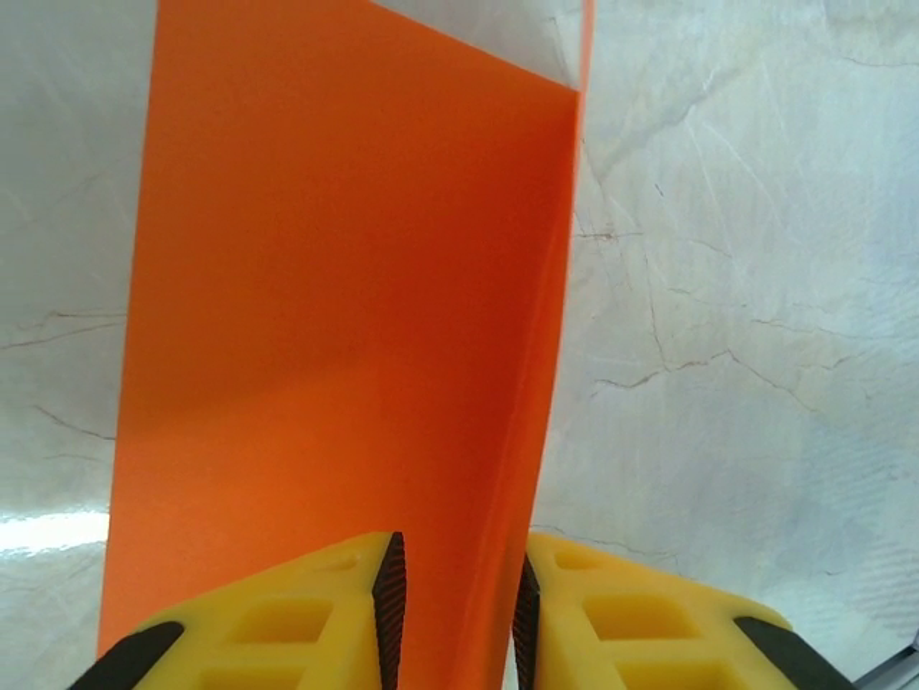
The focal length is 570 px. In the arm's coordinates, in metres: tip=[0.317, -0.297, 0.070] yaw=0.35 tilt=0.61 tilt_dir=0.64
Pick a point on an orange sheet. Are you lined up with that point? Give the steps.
Orange sheet: at (359, 180)
Going straight down, the gripper lands at: (337, 448)
Error right in the picture ~ 0.008 m
Error up in the picture ~ 0.061 m
Picture right, in the arm's axes = (cos(yaw), sin(yaw)) = (cos(0.35), sin(0.35)) = (0.939, 0.343)
Picture up, in the arm's axes = (-sin(yaw), cos(yaw)) = (-0.343, 0.939)
Move = error right * picture right + error up * picture up = 0.008 * (0.939, 0.343) + 0.061 * (-0.343, 0.939) = (-0.013, 0.060) m
Goal = tip + move = (0.317, -0.297) + (-0.013, 0.060) = (0.304, -0.237) m
Distance to move = sqrt((-0.013)**2 + 0.060**2) = 0.061 m
Lined up (within 0.02 m)? 0.061 >= 0.02, so no
